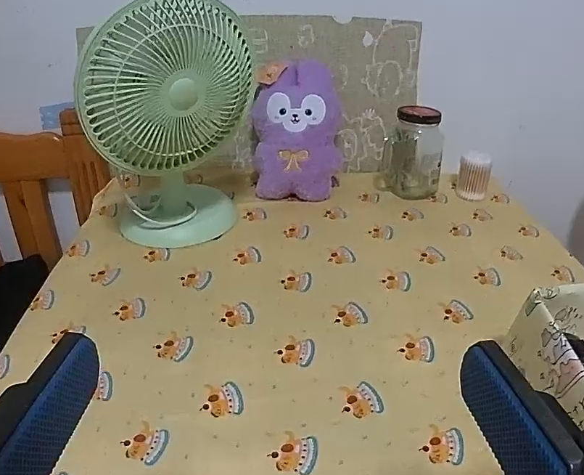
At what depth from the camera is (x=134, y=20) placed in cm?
39.8

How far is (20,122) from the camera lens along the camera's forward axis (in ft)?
2.322

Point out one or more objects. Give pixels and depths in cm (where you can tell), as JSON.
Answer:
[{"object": "glass jar", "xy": [414, 154]}, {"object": "green fan", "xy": [167, 110], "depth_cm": 45.1}]

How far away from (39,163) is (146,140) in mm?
409

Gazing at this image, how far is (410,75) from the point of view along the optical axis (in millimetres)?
729

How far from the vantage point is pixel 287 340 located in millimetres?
431

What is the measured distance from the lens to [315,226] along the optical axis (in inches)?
24.93

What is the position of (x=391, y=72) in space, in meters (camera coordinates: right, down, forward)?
(0.174, -0.284, 0.726)

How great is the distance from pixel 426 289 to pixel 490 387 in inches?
16.78

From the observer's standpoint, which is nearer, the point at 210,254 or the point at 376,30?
the point at 210,254

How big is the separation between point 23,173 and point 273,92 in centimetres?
49.8

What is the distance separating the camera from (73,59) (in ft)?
2.182

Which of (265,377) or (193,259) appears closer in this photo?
(265,377)

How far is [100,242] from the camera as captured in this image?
0.585 metres

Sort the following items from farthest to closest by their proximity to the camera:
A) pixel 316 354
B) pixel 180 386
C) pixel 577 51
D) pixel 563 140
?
pixel 563 140 → pixel 577 51 → pixel 316 354 → pixel 180 386

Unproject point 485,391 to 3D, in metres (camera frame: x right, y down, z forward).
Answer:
(0.045, 0.036, 0.093)

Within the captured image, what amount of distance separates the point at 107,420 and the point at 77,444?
0.035 m

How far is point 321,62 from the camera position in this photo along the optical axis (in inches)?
28.06
